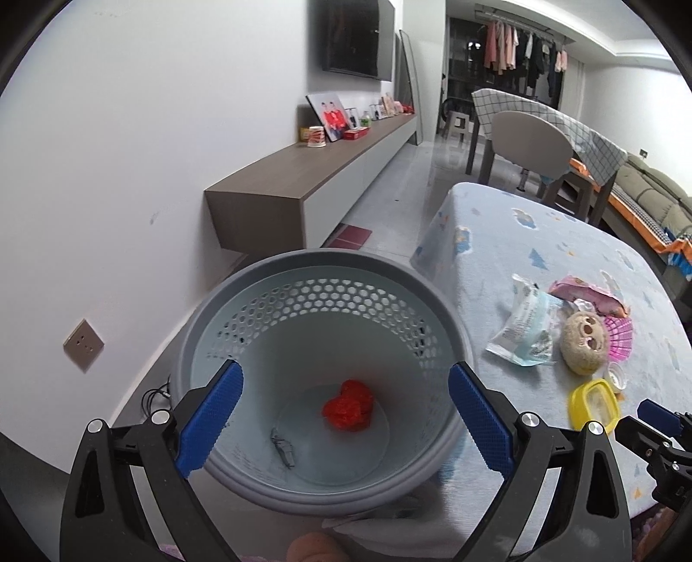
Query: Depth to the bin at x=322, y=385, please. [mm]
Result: 422 millimeters
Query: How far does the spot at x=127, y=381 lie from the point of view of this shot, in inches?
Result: 19.1 inches
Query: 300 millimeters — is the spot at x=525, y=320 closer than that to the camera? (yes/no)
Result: yes
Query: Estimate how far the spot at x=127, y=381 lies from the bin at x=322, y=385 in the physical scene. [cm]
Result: 54.1 centimeters
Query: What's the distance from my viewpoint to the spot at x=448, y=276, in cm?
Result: 36.5 centimeters
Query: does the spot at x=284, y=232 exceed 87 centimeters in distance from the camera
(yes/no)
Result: no
